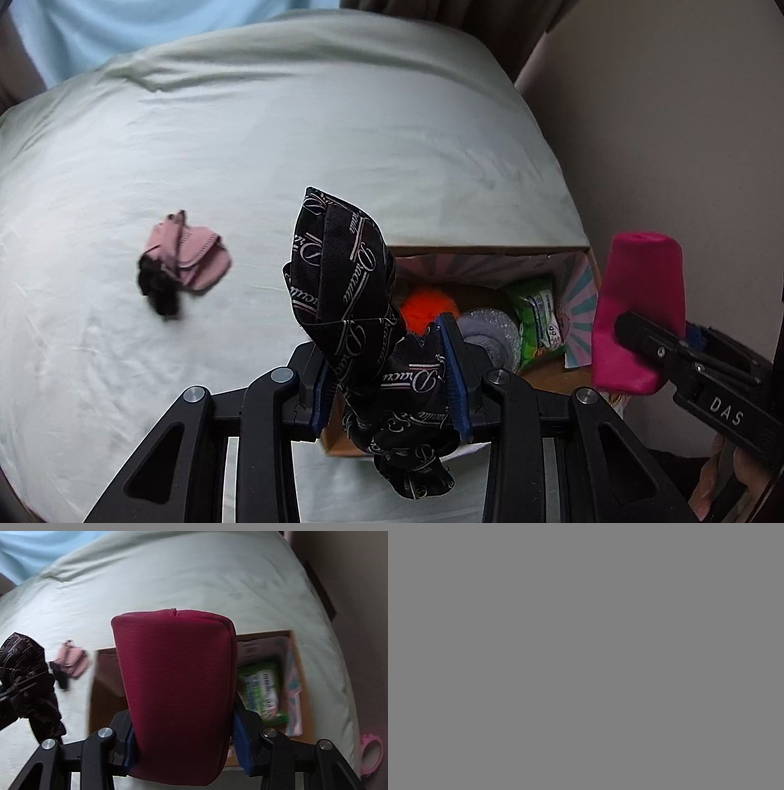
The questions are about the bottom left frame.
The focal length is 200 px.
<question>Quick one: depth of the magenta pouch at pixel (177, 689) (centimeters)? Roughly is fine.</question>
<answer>8 cm</answer>
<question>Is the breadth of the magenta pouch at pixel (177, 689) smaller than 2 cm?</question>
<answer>nope</answer>
